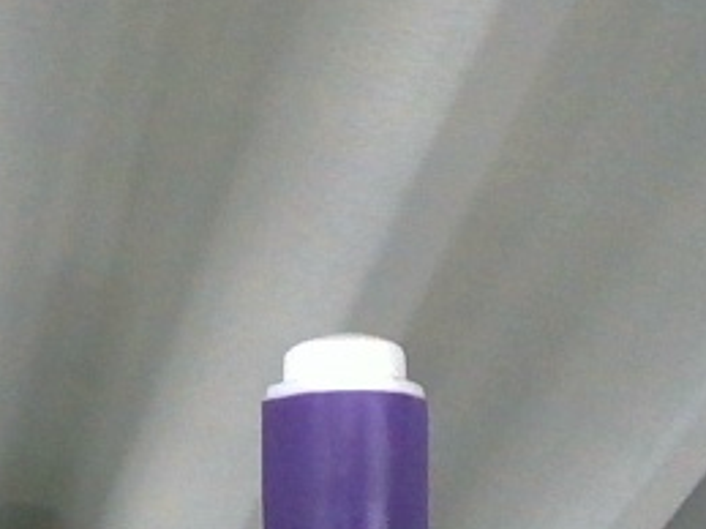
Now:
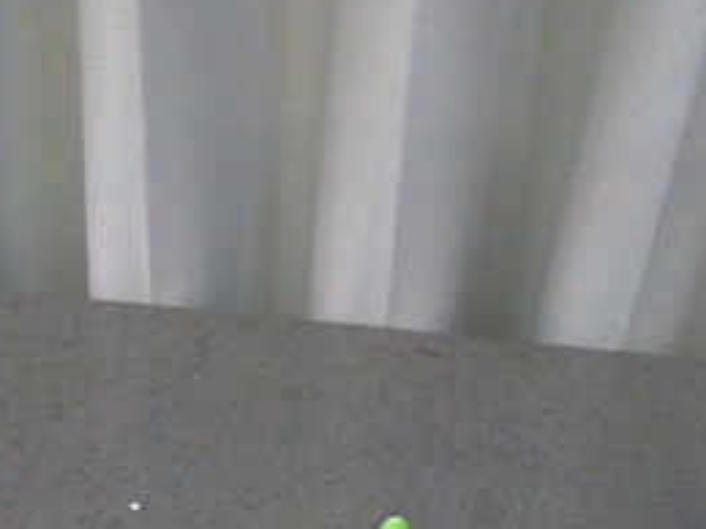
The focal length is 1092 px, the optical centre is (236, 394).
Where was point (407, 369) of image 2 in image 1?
out of view
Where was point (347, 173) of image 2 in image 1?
out of view
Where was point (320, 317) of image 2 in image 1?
out of view
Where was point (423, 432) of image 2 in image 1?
out of view
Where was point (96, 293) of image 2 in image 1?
out of view
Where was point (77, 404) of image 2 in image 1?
out of view
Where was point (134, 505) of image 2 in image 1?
out of view
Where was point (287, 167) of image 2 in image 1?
out of view
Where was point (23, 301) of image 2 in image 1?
out of view
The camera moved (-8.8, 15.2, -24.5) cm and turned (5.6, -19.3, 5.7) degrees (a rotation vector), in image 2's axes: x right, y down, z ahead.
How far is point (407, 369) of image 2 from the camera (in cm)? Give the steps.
In image 1: out of view, so can't triangulate
Depth by eye: about 64.4 cm
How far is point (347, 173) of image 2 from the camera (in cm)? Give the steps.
In image 1: out of view, so can't triangulate
Depth by eye: about 63.3 cm
